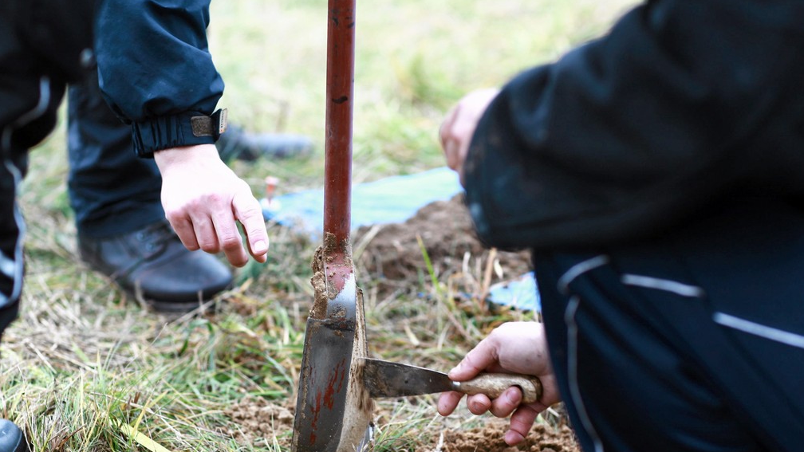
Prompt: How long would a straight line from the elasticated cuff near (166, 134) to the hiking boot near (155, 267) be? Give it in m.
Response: Around 0.745 m.

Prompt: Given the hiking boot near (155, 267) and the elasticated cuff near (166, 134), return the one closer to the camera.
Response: The elasticated cuff, by the look of it.

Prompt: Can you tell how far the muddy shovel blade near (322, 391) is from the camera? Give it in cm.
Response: It's 159.1 cm away.

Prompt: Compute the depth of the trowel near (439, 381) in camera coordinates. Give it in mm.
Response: The depth is 1591 mm.

